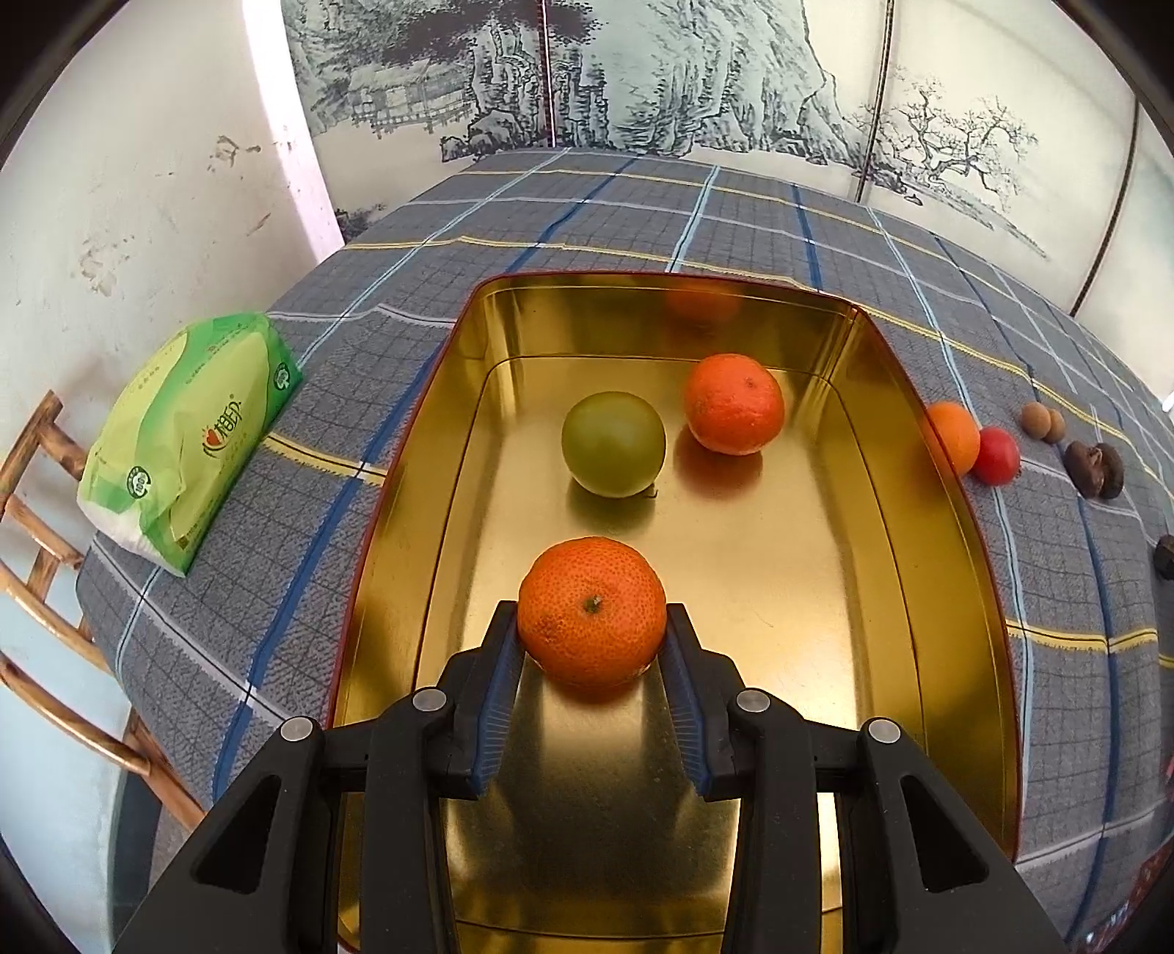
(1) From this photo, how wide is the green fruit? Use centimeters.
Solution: 3.6 cm.
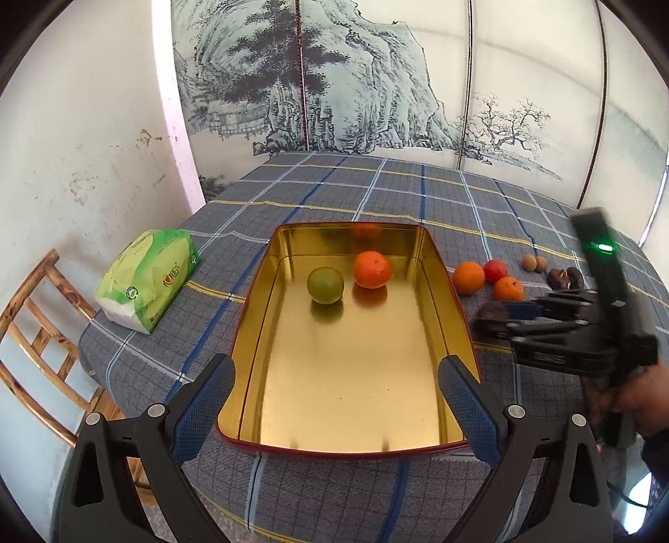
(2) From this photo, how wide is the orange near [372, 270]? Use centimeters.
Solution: 3.9 cm.
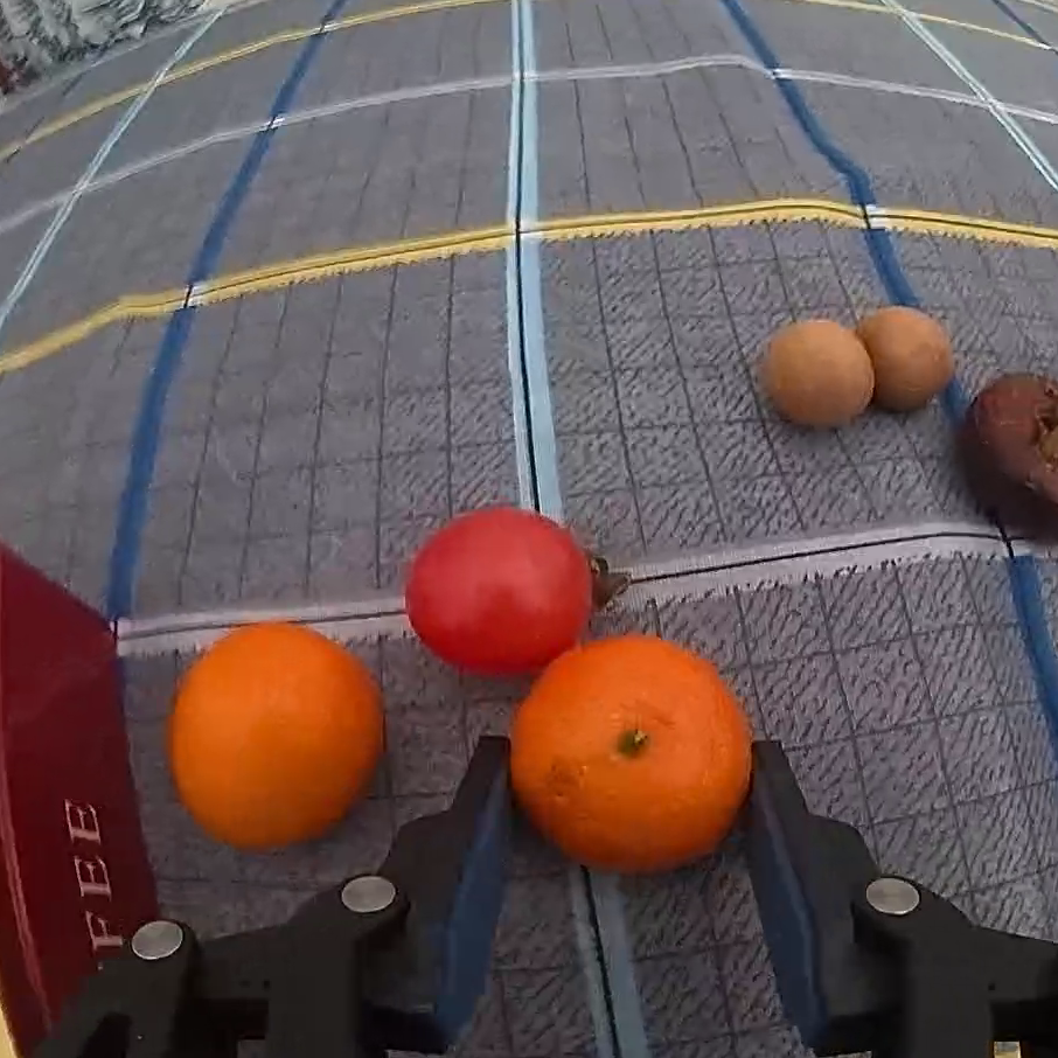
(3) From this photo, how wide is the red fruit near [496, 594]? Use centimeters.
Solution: 3.2 cm.
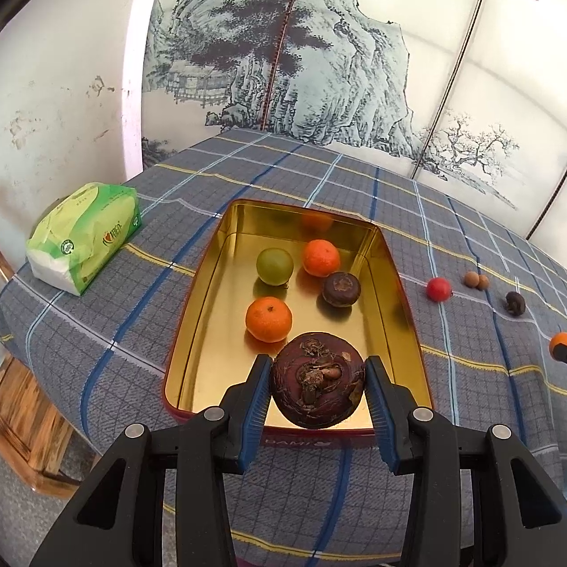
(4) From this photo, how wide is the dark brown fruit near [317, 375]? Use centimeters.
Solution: 3.9 cm.
